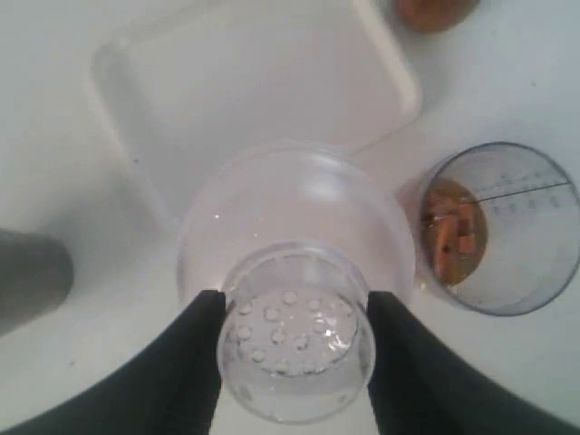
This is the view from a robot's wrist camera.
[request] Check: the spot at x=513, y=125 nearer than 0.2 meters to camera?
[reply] No.
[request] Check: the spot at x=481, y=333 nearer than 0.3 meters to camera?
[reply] No.
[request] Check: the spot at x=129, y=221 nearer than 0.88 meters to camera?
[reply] Yes.
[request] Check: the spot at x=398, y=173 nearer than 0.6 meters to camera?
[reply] Yes.
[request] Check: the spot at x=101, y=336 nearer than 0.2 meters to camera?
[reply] No.
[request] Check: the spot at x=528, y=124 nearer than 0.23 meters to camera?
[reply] No.
